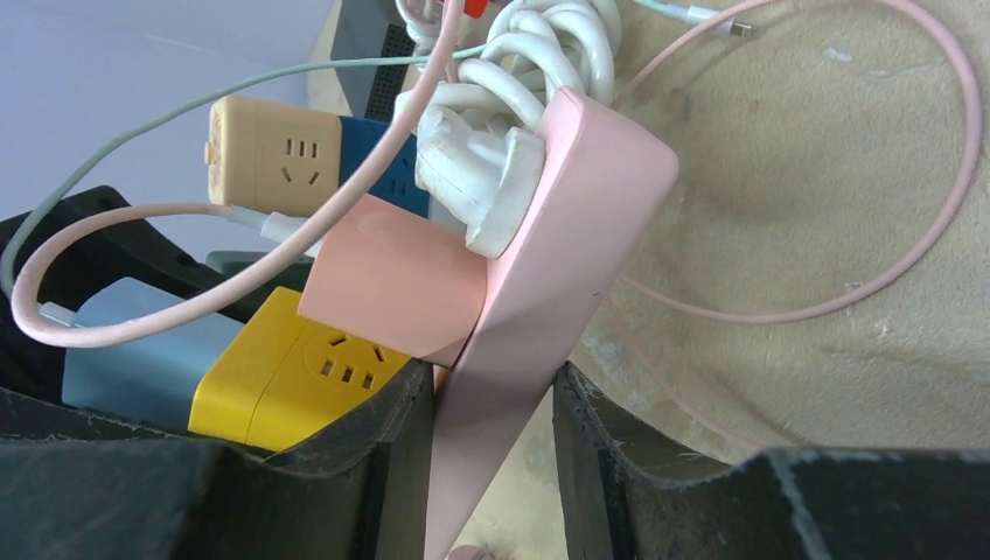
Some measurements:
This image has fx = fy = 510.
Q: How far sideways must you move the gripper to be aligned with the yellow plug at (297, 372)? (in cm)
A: 5.7 cm left
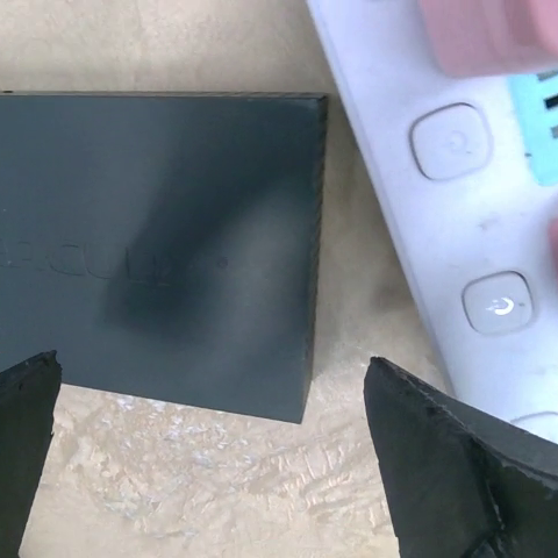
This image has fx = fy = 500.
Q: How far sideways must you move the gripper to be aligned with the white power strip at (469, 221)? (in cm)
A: 6.3 cm right
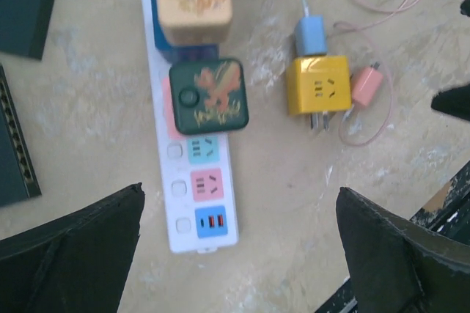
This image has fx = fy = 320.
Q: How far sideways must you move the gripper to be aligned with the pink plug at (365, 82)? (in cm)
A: 13.2 cm right
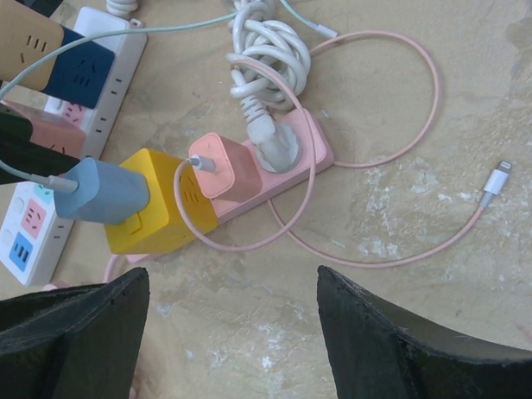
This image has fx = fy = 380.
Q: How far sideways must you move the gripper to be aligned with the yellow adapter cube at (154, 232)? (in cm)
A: 5.3 cm left
